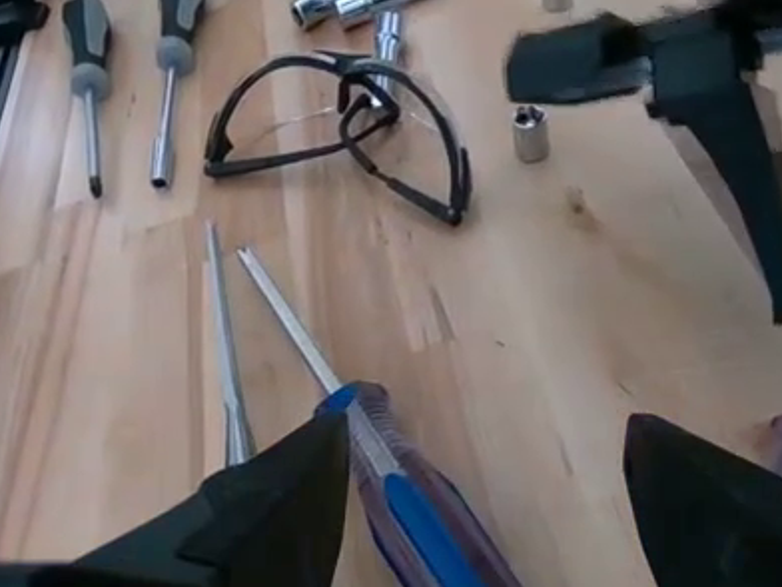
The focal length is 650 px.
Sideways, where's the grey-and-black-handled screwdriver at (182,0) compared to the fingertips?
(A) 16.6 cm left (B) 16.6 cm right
A
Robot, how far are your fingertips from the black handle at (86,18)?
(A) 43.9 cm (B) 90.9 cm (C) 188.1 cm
A
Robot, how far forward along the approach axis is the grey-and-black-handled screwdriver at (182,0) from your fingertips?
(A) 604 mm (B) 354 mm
B
